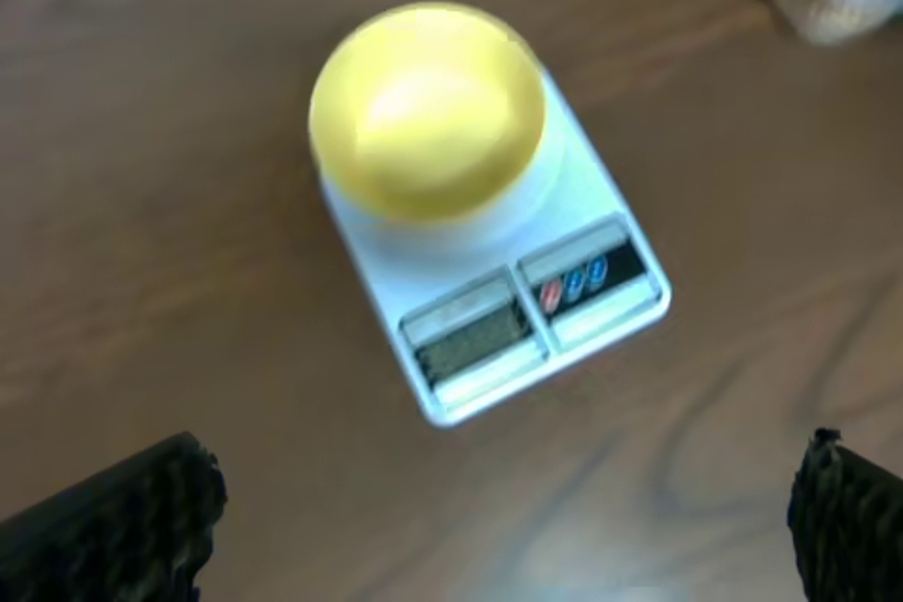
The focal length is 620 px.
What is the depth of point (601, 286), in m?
0.346
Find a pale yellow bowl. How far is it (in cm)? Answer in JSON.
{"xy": [428, 89], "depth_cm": 34.5}
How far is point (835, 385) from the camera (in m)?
0.348
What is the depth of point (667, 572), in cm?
32.1
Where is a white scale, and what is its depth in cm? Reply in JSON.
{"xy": [510, 290], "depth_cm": 34.3}
